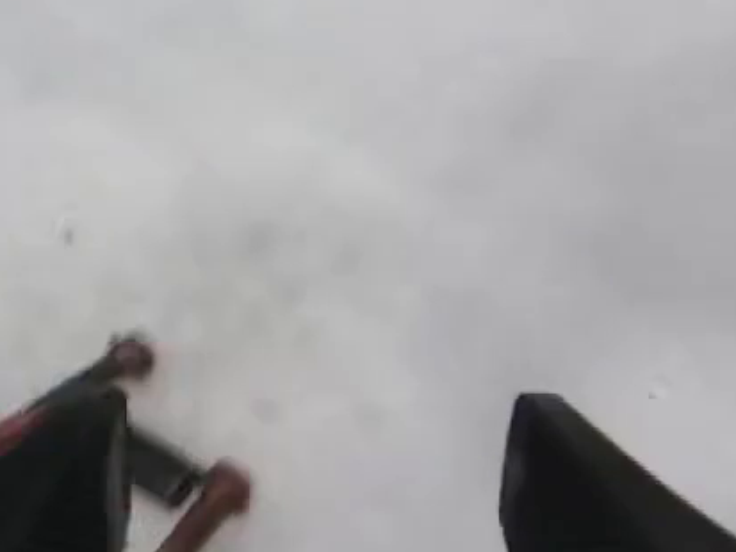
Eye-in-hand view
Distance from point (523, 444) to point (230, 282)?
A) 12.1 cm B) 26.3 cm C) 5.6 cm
B
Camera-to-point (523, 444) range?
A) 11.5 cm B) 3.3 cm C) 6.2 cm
A
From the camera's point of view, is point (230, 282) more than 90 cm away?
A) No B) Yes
A
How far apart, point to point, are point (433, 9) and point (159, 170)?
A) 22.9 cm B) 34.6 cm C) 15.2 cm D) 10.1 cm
A
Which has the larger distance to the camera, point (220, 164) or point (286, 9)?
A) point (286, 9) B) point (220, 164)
A
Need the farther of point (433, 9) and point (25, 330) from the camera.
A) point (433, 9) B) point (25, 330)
A
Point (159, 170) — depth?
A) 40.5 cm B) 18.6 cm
A
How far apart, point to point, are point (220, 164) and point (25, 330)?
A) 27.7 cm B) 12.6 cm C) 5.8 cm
B
